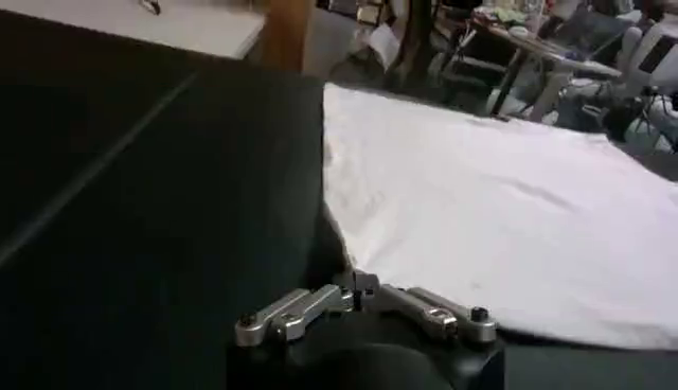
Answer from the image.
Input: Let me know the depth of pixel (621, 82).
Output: ~182 cm
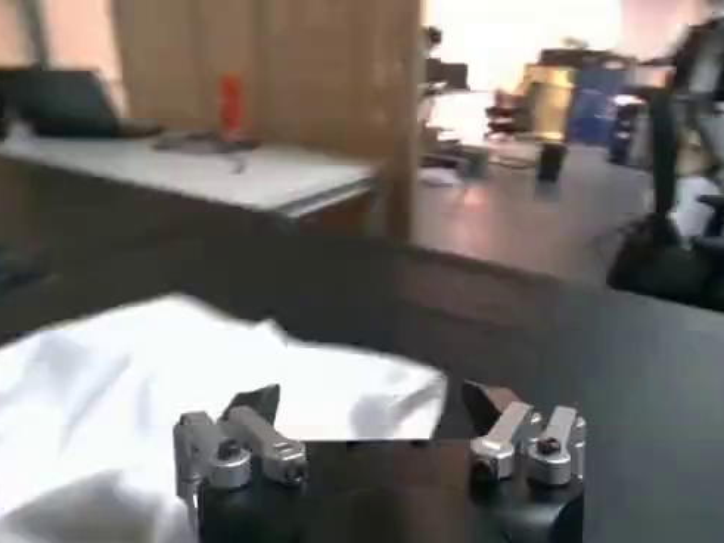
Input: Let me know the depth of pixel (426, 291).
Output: ~54 cm
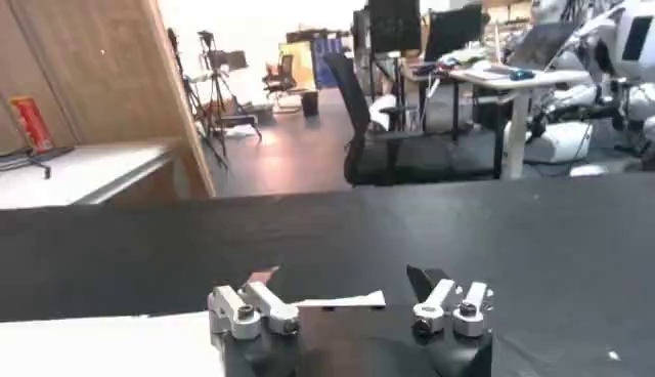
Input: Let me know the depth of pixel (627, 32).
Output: ~134 cm
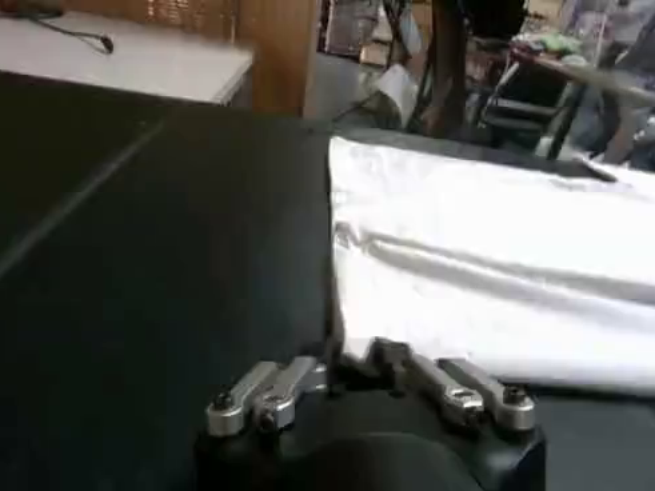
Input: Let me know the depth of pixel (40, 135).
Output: ~42 cm
